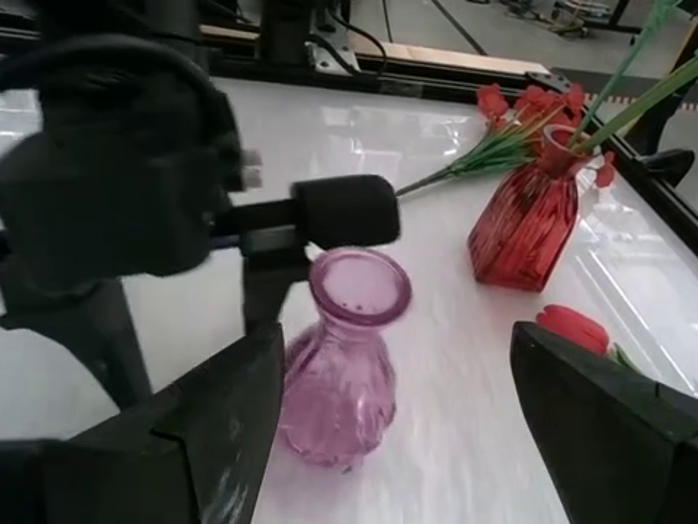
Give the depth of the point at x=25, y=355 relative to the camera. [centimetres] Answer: About 24.4 cm
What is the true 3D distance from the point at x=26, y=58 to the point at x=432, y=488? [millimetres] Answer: About 235 mm
